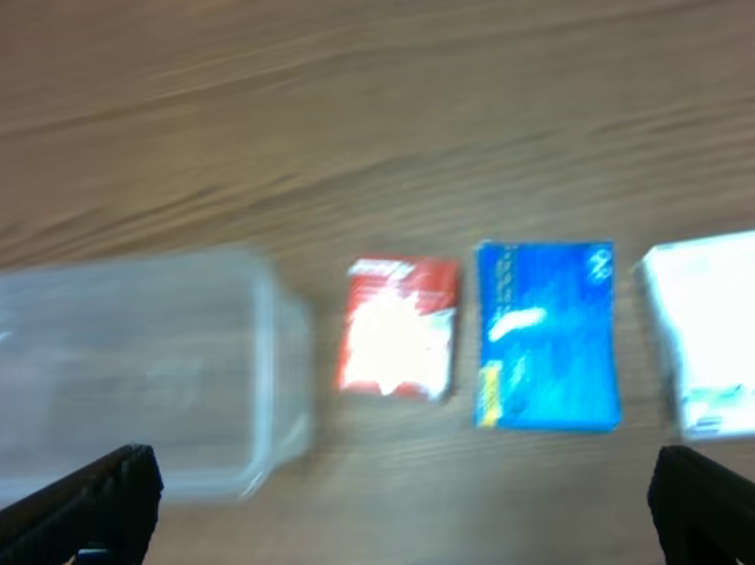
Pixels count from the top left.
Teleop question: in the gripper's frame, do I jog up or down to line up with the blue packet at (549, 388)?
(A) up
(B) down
(B)
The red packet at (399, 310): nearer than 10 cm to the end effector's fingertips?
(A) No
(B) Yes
(A)
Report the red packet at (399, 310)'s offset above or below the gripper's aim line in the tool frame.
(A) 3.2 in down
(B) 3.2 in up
(A)
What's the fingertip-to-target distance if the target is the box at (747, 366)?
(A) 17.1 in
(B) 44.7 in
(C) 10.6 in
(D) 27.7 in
(C)
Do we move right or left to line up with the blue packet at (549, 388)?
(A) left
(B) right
(B)
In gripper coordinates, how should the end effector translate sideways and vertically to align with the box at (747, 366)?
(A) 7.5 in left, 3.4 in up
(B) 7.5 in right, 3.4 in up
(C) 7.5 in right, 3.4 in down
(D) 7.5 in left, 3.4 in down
(C)
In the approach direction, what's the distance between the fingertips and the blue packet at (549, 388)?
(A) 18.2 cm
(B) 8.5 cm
(A)
